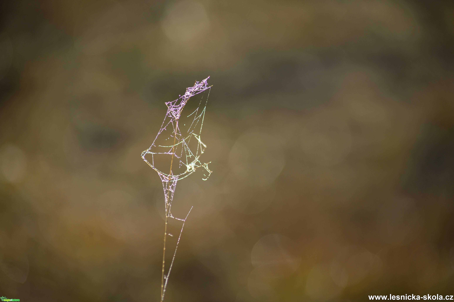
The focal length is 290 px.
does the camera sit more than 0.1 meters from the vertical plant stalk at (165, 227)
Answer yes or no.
Yes.

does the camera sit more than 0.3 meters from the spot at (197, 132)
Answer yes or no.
No.

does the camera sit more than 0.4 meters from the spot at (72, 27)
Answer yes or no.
No.

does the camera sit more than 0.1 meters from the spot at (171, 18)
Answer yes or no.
Yes.

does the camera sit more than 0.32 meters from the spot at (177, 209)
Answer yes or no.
No.

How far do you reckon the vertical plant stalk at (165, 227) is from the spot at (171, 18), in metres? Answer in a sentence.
The vertical plant stalk at (165, 227) and the spot at (171, 18) sit about 0.139 meters from each other.

